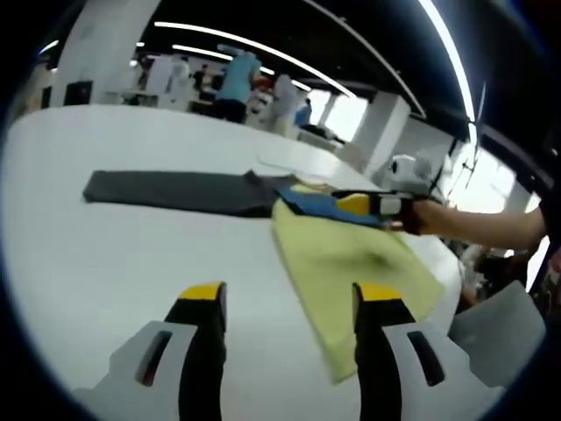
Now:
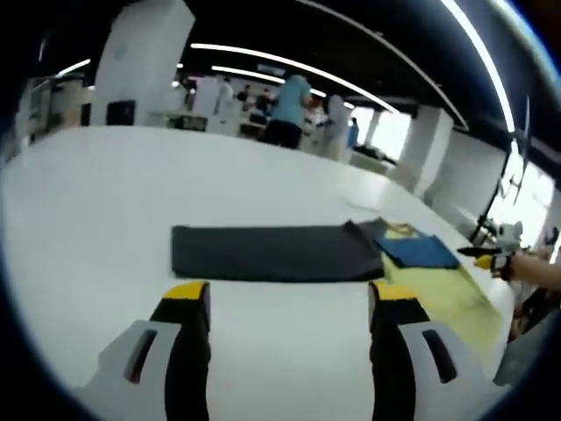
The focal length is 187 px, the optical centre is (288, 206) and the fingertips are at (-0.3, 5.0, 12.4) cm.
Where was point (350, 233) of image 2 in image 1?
[248, 181]
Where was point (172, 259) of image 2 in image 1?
[86, 190]
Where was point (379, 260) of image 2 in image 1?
[269, 202]
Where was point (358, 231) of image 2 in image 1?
[256, 180]
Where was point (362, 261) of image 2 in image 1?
[250, 201]
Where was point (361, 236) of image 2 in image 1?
[259, 184]
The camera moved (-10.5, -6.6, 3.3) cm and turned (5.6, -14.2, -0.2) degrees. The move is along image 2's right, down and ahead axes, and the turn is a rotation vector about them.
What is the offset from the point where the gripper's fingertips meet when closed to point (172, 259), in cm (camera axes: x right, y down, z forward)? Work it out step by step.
Match in image 1: (86, 190)
Lens distortion: too large to triangulate
Depth ≈ 18.0 cm
Right of the camera ≈ -13.4 cm
Down from the camera ≈ 6.2 cm
From the fingertips = (right, down, depth) - fingertips = (-13.4, 6.2, 18.0) - (-0.3, 5.0, 12.4) = (-13.1, 1.2, 5.6) cm
Between the fingers? no
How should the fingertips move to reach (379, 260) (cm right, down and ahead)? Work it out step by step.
Match in image 1: (269, 202)
Lens distortion: too large to triangulate
Depth ≈ 28.0 cm
Right of the camera ≈ 15.5 cm
Down from the camera ≈ 9.1 cm
From the fingertips = (right, down, depth) - fingertips = (15.5, 9.1, 28.0) - (-0.3, 5.0, 12.4) = (15.8, 4.1, 15.6) cm
Between the fingers? no
